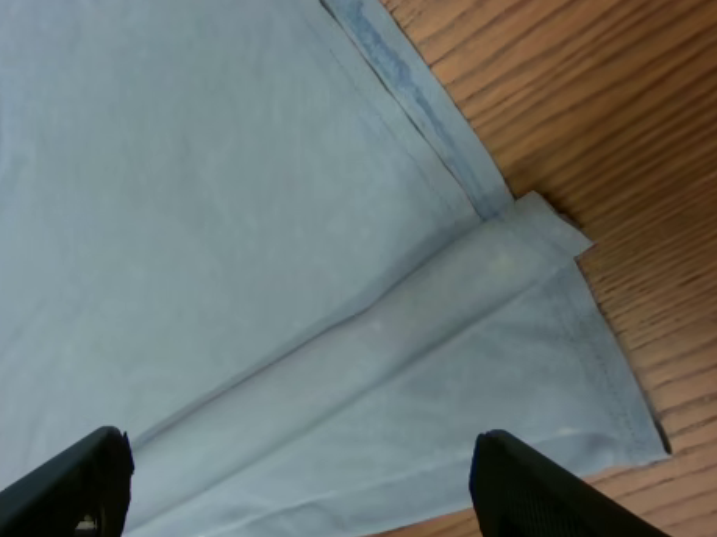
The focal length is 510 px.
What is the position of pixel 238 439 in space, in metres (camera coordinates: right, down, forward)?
(-0.069, 0.098, 0.284)

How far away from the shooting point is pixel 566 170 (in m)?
0.204

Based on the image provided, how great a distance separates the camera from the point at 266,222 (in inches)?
9.40

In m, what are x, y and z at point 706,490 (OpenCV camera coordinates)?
(0.147, 0.095, 0.232)

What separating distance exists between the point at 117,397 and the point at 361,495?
15.7 cm

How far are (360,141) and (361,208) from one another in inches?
1.14

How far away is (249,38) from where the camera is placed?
8.41 inches

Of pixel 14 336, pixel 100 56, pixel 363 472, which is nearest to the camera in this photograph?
pixel 100 56

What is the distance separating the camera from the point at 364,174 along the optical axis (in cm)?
22.1

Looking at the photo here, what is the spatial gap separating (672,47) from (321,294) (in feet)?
0.536

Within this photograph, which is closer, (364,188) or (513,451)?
(513,451)

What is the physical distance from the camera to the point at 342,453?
10.63 inches

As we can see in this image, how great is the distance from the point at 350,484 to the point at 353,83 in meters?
0.205

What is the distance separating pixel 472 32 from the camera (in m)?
0.196

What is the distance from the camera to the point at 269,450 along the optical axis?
0.281m

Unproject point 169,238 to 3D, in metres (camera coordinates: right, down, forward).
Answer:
(-0.098, -0.016, 0.253)

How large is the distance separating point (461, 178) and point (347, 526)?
7.93 inches

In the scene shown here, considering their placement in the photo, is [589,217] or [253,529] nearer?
[589,217]

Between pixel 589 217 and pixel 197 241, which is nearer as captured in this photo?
pixel 589 217

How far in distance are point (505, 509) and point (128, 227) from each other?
0.234 m

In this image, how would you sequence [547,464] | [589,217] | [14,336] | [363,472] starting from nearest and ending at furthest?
[547,464] < [589,217] < [363,472] < [14,336]

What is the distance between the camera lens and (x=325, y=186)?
0.744 ft

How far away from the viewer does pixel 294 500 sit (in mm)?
288
